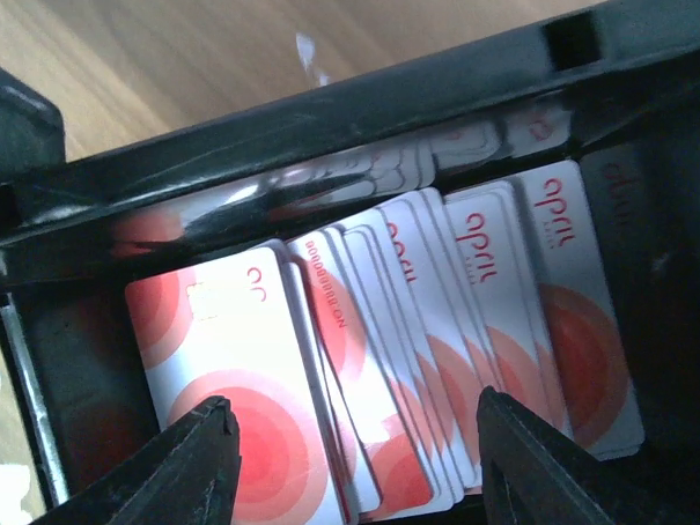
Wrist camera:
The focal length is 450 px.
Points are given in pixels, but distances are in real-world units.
(1) How much distance lies between the point at (x=483, y=374) and the point at (x=109, y=208), point to point? A rough figure will do.
Solution: approx. 10cm
(2) Tell which is farther away: the point at (x=513, y=248) or the point at (x=506, y=427).
Solution: the point at (x=513, y=248)
(3) How far into the scene is the point at (x=390, y=94), counting from the camera? A rough figure will do.
Solution: approx. 7cm
(4) Compute the norm of the vector from the point at (x=390, y=94) to the point at (x=506, y=427). A rough figure will do.
Solution: approx. 6cm
(5) Report the depth value at the point at (x=483, y=374). A rough figure will do.
Solution: approx. 12cm
